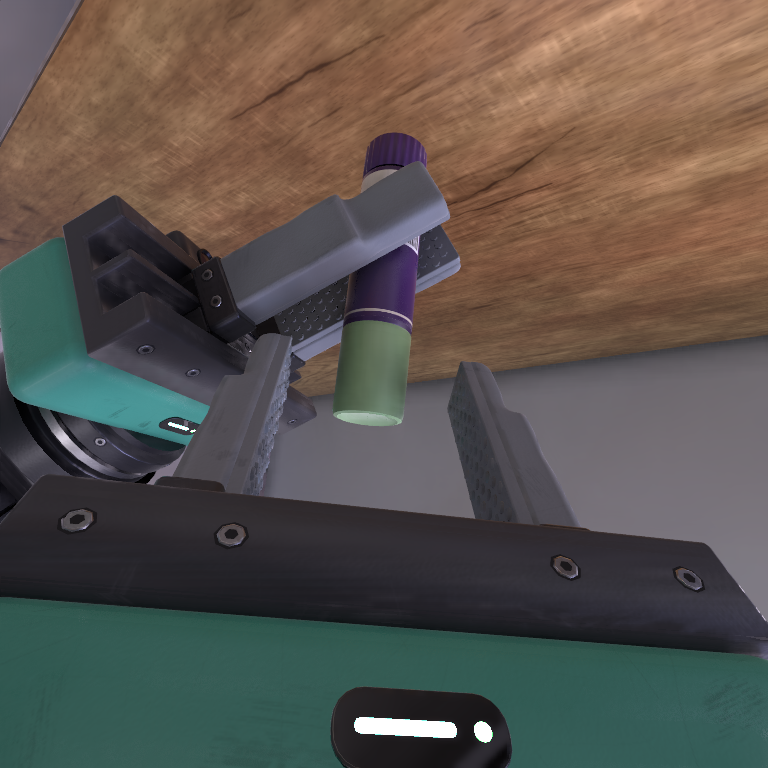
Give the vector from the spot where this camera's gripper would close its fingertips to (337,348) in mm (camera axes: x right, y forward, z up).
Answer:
(-64, 540, 48)

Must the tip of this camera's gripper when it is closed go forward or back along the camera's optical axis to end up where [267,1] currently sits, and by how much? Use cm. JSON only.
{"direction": "forward", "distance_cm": 6.8}

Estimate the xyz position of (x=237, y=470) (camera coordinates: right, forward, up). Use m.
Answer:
(-0.030, 0.099, -0.018)

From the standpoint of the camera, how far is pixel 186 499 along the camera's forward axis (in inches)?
2.89

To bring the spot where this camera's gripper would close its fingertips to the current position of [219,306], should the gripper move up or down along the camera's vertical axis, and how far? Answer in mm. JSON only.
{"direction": "up", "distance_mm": 21}

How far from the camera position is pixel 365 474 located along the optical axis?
2.808 feet

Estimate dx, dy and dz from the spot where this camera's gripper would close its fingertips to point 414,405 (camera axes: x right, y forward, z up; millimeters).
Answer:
(56, 661, -40)

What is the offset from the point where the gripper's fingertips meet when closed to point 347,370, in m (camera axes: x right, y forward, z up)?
(-0.008, -0.011, 0.001)

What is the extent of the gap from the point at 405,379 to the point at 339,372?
2.2 centimetres

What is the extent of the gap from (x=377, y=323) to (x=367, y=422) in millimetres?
34

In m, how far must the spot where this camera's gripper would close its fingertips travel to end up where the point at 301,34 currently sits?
0.197

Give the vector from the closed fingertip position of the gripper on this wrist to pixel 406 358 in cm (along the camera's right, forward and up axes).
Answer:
(1.1, -0.5, 0.5)

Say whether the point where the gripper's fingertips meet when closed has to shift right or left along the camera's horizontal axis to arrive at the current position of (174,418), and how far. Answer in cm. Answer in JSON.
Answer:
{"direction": "left", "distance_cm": 6.9}

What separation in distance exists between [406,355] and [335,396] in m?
0.027

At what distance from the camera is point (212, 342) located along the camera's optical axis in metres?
0.152

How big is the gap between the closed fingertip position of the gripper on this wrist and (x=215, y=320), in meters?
0.053

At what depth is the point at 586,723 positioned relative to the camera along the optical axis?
0.054m

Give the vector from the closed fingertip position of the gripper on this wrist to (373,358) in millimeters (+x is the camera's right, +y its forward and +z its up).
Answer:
(0, -13, 5)

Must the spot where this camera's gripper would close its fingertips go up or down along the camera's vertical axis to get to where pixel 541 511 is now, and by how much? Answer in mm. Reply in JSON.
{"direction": "down", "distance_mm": 31}

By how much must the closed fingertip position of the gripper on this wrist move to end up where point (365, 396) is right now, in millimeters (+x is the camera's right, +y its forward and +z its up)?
(-2, -16, -7)
